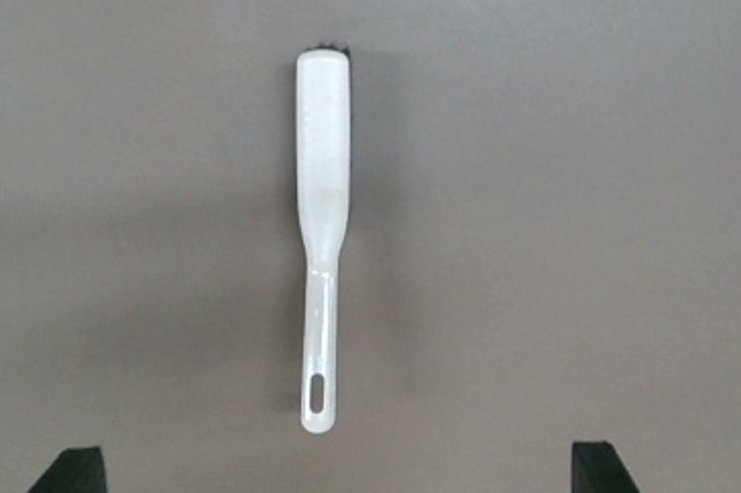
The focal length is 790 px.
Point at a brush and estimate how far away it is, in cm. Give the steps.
Position in the image: (322, 188)
Edges: (323, 49), (323, 432)
Span in the image = 432 - 49 = 383 px
True span: about 27.2 cm
Distance from the camera = focal length * true span / span in the image = 790 * 27.2 / 383 = 56.1 cm
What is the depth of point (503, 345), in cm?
63.7
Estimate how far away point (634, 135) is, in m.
0.612
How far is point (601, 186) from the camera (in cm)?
61.8
